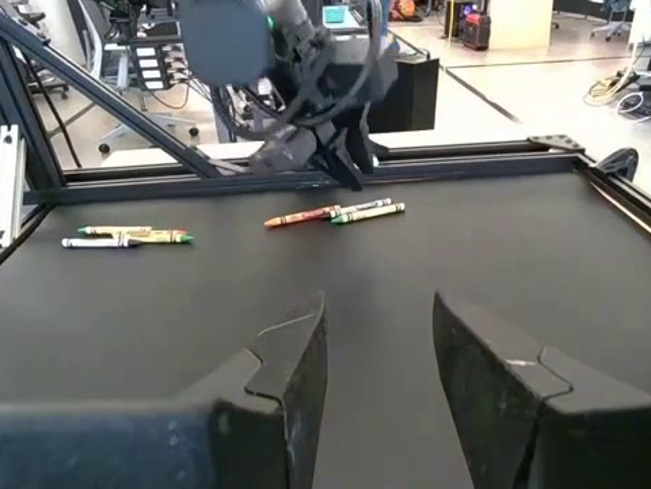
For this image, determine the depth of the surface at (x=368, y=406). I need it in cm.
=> 30.3 cm.
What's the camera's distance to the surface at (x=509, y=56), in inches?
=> Its depth is about 186.8 in.
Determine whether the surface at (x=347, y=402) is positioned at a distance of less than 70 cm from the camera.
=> Yes
